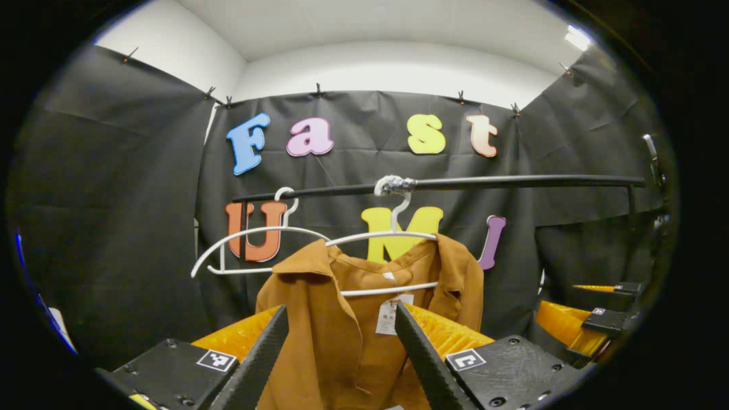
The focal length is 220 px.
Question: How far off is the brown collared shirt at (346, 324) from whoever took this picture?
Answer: The brown collared shirt at (346, 324) sits about 19.7 cm away.

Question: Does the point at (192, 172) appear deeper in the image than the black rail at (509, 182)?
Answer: yes

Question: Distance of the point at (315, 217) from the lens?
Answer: Somewhere near 76.5 cm.

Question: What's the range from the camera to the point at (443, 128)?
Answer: Approximately 78.1 cm.

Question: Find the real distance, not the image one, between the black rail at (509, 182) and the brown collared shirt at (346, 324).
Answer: 24.8 cm or so.

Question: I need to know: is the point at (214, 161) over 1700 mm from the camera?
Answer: no

